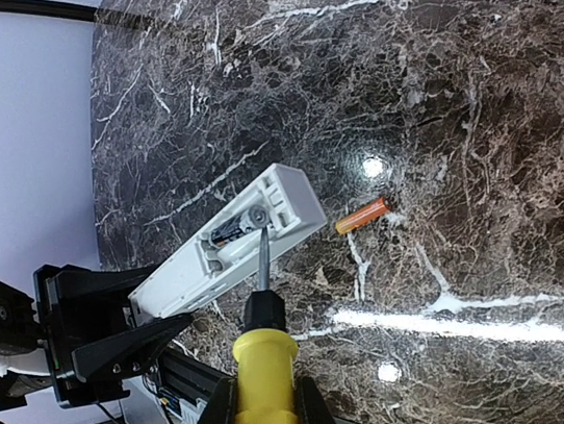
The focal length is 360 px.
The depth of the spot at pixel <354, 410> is 0.26 m.
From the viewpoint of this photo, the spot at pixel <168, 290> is 0.19 m away.
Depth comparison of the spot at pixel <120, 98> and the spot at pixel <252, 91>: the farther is the spot at pixel <120, 98>.
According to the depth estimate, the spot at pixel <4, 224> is 0.57 m from the camera.
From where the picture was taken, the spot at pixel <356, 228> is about 0.25 m away.
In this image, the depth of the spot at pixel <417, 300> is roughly 0.22 m.
